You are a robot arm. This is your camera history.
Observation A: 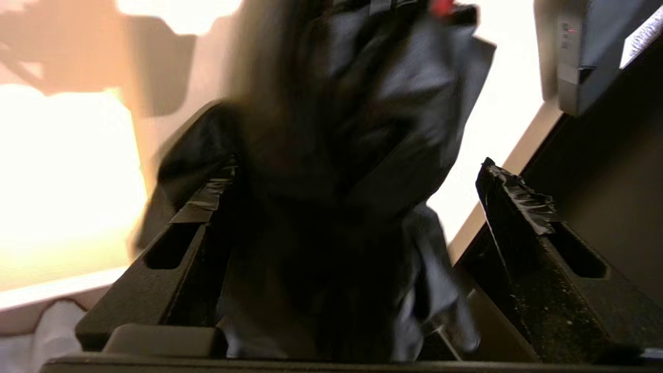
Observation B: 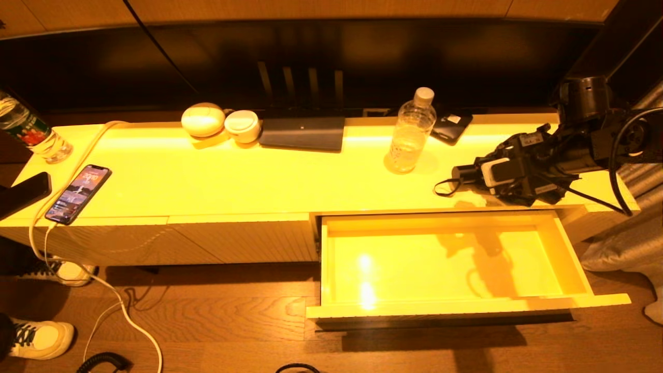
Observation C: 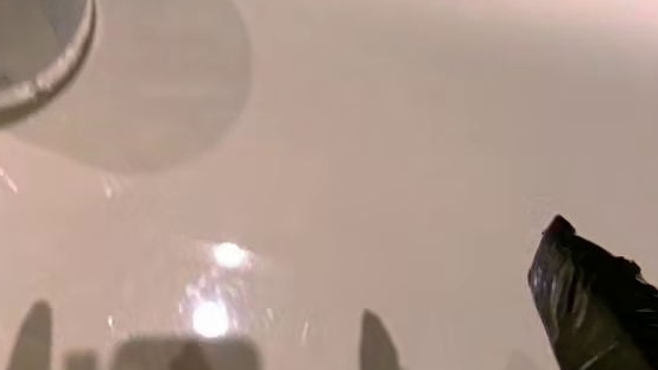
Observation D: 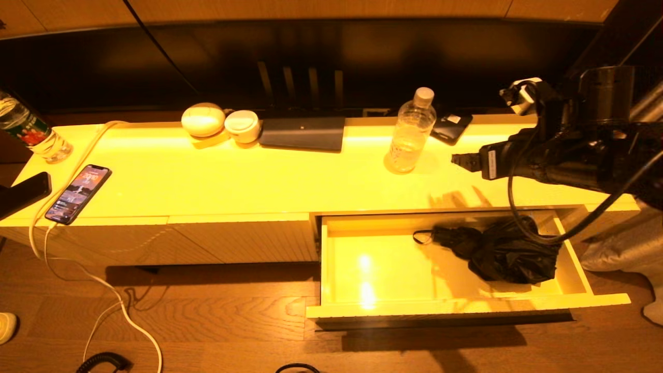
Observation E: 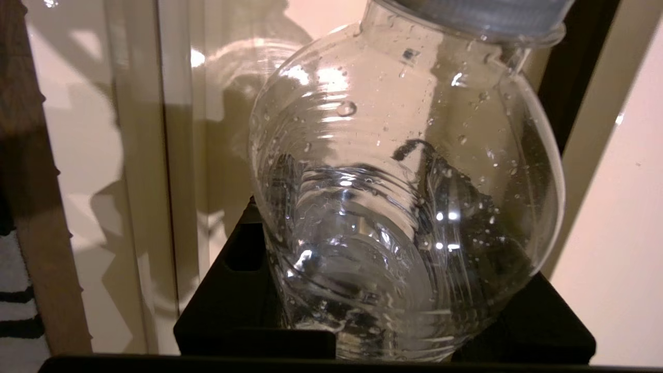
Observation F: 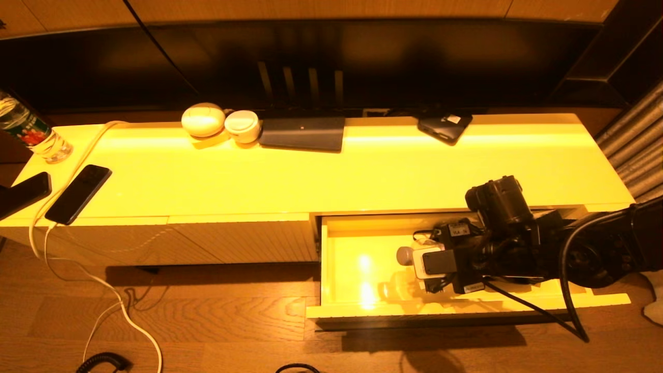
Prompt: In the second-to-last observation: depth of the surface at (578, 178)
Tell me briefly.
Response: I'd say 15.0cm.

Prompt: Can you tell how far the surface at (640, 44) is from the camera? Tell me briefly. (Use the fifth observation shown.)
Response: 12.3cm.

